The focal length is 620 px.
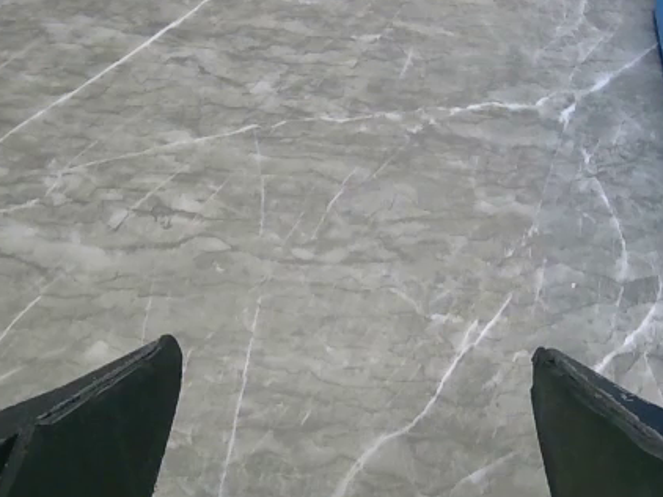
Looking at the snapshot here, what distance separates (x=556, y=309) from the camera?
0.869ft

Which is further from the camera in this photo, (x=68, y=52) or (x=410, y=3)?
(x=410, y=3)

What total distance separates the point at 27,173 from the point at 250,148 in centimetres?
10.0

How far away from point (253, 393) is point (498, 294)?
0.374 ft

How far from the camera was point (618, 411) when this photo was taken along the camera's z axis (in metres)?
0.096

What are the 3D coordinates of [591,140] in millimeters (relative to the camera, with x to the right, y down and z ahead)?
(143, -59, 331)

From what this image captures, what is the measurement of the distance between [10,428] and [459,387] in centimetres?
17.9

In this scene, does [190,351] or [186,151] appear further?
[186,151]

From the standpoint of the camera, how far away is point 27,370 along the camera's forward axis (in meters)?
0.233

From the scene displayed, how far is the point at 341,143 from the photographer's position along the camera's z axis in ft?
1.032

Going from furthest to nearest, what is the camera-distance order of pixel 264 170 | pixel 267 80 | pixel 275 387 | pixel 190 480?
pixel 267 80 > pixel 264 170 > pixel 275 387 > pixel 190 480

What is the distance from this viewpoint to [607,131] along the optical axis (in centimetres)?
33.7

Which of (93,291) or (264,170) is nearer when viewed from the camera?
(93,291)

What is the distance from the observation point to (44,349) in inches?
9.37

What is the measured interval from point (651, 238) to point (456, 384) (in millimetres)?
135

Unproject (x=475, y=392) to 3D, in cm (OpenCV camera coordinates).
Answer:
(5.7, 5.7, 23.8)

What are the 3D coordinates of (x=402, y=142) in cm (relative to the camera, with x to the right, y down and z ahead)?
(3.7, -5.4, 31.9)

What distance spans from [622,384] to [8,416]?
22.8 centimetres

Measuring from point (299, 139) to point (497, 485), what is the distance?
7.39 inches

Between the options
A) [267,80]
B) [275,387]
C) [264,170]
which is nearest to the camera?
[275,387]

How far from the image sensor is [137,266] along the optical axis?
26.3 centimetres

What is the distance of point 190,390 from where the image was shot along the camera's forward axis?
0.232 metres

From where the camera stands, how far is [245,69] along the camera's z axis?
1.122ft
